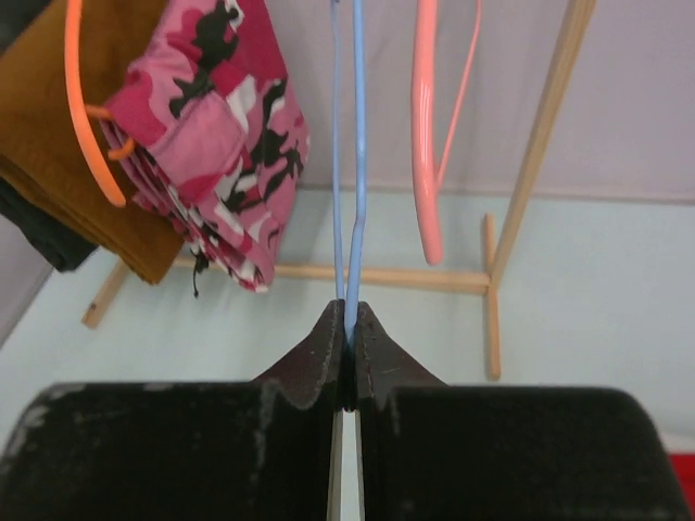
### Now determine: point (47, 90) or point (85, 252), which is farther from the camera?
point (85, 252)

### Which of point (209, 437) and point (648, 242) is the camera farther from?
point (648, 242)

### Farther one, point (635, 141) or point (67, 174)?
point (635, 141)

